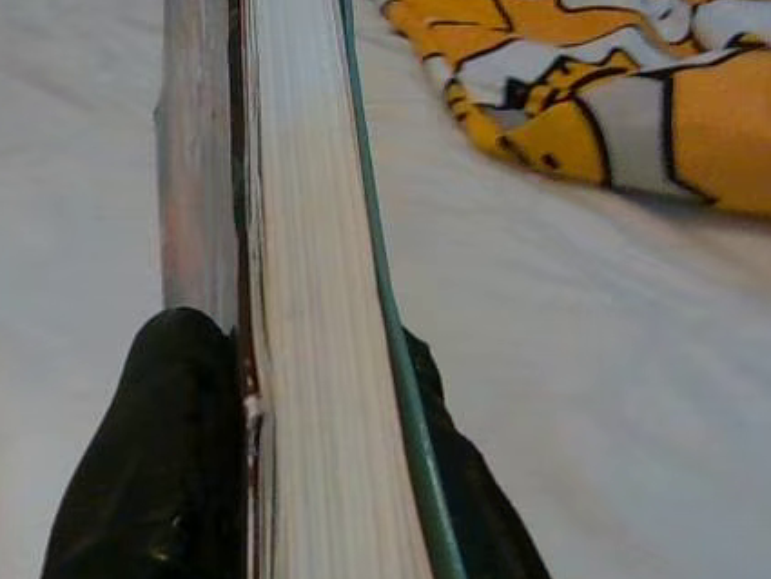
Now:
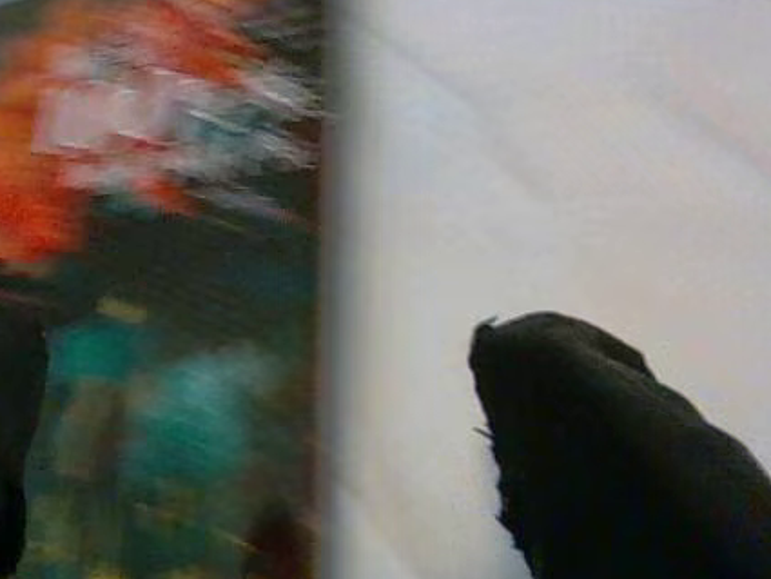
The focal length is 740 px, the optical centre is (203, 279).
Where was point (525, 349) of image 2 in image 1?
on the gripper
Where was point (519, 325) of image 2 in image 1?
on the gripper
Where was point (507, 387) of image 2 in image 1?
on the gripper
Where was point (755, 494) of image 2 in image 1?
on the gripper
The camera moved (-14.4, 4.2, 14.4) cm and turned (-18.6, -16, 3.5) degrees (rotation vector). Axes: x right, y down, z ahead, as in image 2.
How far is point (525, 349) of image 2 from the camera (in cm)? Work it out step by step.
Match in image 1: it moves with the camera, so can't triangulate
Depth by eye: about 9.2 cm
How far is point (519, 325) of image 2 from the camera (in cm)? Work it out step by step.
Match in image 1: it moves with the camera, so can't triangulate
Depth by eye: about 9.6 cm
